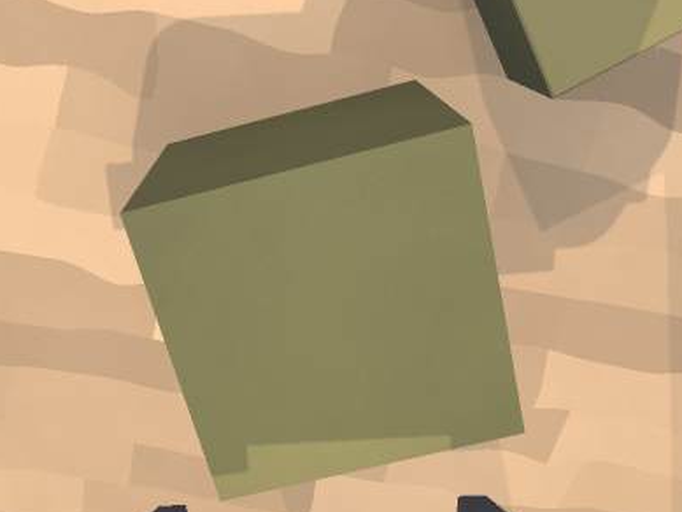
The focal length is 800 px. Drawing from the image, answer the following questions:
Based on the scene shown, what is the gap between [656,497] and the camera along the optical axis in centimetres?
24.4

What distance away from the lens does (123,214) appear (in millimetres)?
140

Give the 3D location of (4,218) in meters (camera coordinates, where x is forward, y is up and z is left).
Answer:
(0.202, 0.010, 0.086)

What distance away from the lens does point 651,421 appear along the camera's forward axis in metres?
0.23

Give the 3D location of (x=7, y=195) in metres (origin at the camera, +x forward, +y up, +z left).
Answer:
(0.200, 0.015, 0.085)

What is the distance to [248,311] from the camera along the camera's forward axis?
14.7 cm

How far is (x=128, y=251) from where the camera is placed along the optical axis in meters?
0.21

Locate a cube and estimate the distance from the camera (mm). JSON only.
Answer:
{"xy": [328, 288], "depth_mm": 147}

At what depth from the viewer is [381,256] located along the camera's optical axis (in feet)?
0.48

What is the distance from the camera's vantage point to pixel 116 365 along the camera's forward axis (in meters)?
0.22

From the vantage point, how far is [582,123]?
0.20 meters

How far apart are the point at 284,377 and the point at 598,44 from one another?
0.09 metres

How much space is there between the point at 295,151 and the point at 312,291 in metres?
0.03
